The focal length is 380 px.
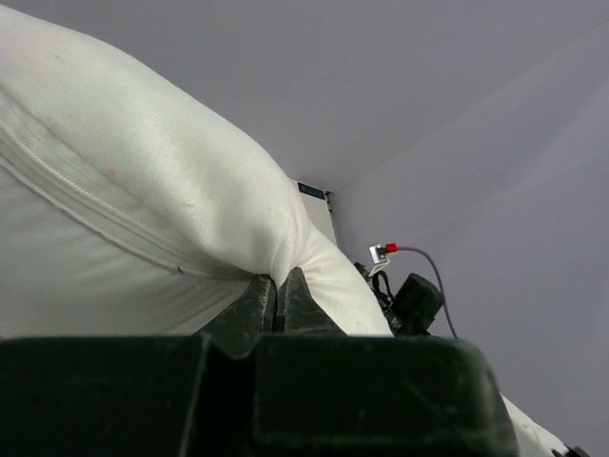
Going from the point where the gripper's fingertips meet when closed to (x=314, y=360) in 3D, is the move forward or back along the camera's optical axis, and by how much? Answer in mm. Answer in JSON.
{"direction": "back", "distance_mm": 116}

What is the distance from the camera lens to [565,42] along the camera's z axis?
2.548 ft

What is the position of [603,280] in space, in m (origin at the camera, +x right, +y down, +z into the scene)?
(0.561, 0.088, 0.676)

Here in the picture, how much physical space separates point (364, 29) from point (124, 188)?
25.46 inches

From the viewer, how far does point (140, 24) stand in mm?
583

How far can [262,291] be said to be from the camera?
114 mm

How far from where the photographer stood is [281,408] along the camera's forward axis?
0.032 m

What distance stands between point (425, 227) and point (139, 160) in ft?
2.920

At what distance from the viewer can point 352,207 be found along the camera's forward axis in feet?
3.683

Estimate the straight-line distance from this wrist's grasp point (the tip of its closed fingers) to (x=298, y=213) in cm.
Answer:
2.5

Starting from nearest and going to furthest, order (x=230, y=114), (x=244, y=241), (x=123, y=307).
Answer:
(x=244, y=241)
(x=123, y=307)
(x=230, y=114)

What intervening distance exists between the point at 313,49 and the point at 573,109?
1.794 ft

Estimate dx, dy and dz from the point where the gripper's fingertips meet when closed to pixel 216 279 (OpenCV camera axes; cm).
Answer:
(-2.9, 0.4, 1.1)

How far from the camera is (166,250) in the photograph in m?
0.156

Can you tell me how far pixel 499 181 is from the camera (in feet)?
2.749

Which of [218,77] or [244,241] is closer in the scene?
[244,241]

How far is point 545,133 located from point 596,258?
0.277 m

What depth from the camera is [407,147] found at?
3.337ft

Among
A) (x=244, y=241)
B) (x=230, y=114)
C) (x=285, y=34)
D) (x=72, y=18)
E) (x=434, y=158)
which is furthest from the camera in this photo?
(x=434, y=158)

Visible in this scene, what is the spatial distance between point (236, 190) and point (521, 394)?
2.729ft

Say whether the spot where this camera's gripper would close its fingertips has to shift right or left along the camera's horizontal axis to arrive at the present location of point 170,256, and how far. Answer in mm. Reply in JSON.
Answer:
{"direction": "left", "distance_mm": 48}

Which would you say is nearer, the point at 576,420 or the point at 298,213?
the point at 298,213

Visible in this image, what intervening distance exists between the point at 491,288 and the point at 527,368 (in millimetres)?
170

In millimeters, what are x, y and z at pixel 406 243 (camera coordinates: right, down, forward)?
(286, 29, 975)

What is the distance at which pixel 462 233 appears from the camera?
0.877 metres

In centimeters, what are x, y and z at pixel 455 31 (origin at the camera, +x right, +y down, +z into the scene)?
(29.9, -37.9, 70.0)

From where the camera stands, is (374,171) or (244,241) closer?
(244,241)
